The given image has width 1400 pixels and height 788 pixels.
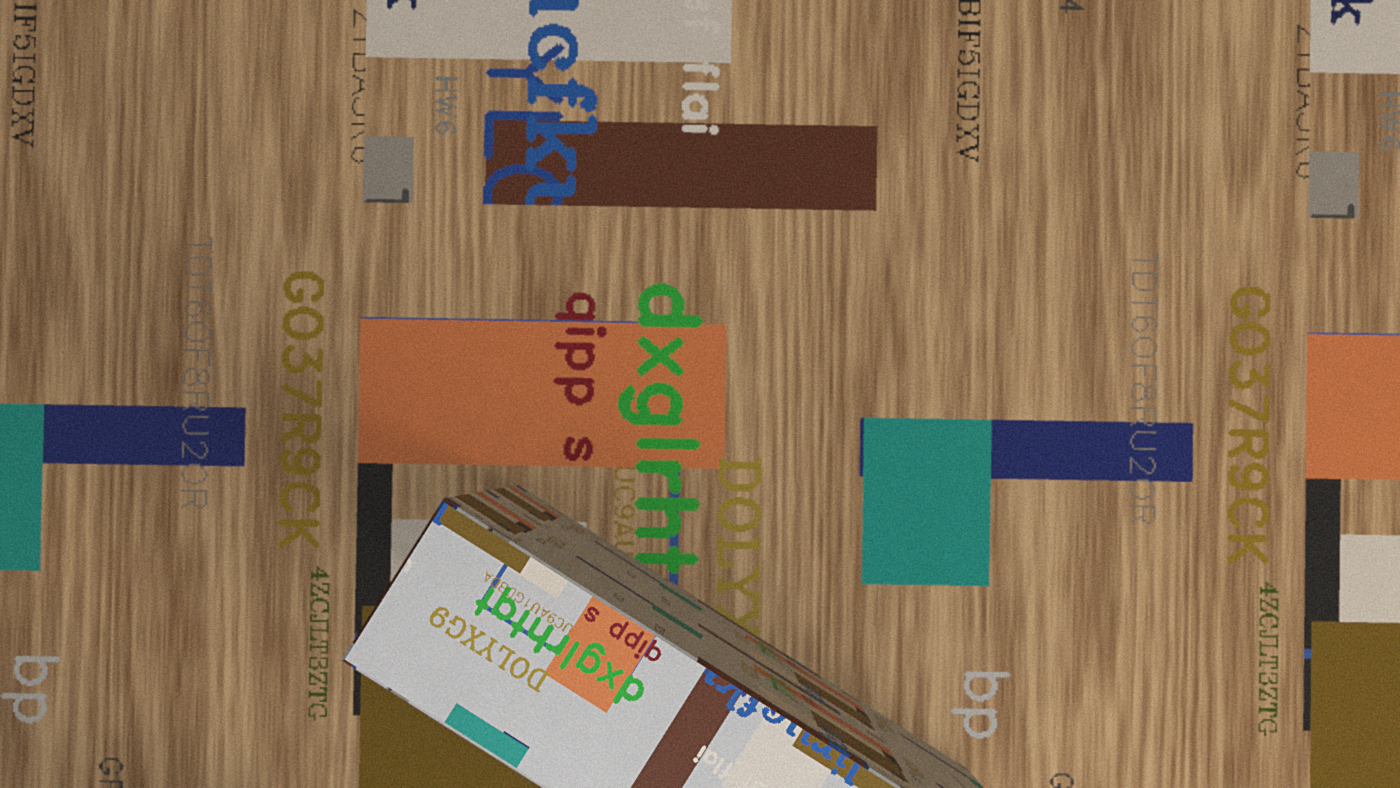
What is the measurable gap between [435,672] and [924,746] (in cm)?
28.9

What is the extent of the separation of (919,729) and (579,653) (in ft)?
0.982

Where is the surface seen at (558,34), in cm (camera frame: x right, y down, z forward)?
(-5.3, -13.5, 92.7)

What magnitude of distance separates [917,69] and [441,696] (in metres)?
0.374

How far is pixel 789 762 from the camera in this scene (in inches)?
25.58

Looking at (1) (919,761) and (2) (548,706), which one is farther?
(1) (919,761)

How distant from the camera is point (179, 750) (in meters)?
0.921

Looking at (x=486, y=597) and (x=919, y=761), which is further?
(x=919, y=761)

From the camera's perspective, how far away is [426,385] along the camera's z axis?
92.4 centimetres

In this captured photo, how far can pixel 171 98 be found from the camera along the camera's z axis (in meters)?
0.927

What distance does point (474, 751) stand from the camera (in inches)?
36.26

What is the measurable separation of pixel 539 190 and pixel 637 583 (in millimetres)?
194

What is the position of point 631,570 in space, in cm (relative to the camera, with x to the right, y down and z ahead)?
(-2.3, 6.0, 84.1)

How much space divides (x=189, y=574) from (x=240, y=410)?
0.064m

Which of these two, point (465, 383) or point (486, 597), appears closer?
point (486, 597)

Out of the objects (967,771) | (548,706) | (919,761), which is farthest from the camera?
(967,771)

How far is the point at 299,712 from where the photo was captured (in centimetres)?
92.1

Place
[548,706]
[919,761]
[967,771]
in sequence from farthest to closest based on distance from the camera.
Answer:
[967,771] → [919,761] → [548,706]

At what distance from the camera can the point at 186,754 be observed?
0.921m

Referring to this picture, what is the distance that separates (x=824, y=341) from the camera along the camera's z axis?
925 mm

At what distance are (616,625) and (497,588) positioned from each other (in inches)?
1.29

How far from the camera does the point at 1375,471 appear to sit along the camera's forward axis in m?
0.924

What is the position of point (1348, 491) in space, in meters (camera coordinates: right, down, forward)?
(0.242, 0.036, 0.924)
